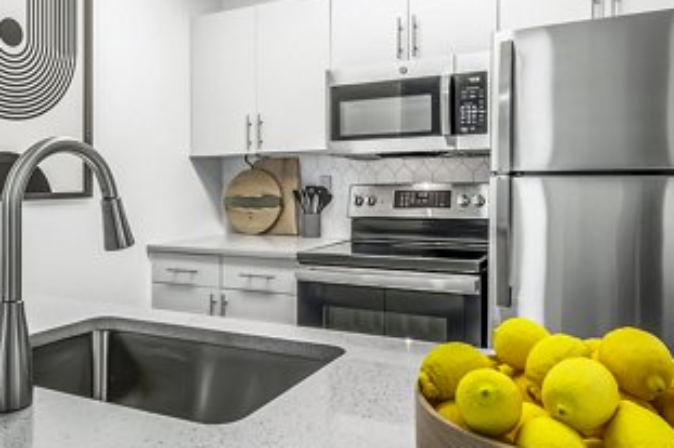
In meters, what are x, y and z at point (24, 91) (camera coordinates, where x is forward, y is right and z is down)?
(2.43, -1.29, -0.54)

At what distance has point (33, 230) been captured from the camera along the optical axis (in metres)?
2.53

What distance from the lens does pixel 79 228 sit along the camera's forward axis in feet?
9.03

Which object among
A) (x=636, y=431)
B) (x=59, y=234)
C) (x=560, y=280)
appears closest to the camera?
(x=636, y=431)

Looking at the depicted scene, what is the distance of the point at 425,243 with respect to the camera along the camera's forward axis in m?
3.06

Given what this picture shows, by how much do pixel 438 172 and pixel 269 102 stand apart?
0.96m

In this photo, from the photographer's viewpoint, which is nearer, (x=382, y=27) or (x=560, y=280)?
(x=560, y=280)

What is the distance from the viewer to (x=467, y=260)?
2.55 meters

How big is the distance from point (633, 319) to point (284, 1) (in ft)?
7.36

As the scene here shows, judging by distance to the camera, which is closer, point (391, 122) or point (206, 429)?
point (206, 429)

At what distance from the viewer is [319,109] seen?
3.16 m

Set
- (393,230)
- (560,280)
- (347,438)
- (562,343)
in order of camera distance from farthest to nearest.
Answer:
(393,230) → (560,280) → (347,438) → (562,343)

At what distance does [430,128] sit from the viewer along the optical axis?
277cm

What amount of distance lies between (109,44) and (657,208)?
7.97ft

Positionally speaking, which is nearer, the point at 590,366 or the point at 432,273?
the point at 590,366

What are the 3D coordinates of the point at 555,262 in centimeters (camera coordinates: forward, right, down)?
(220, 74, 13)

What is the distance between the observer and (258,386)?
1.26 m

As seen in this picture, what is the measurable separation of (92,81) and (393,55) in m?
1.44

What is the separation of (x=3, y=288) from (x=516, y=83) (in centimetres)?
187

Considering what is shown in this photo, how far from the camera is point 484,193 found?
3063 millimetres

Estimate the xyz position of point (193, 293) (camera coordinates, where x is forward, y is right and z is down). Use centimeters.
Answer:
(313, -73, 35)

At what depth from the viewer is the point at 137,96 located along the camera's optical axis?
3096 mm

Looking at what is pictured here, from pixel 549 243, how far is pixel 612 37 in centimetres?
72
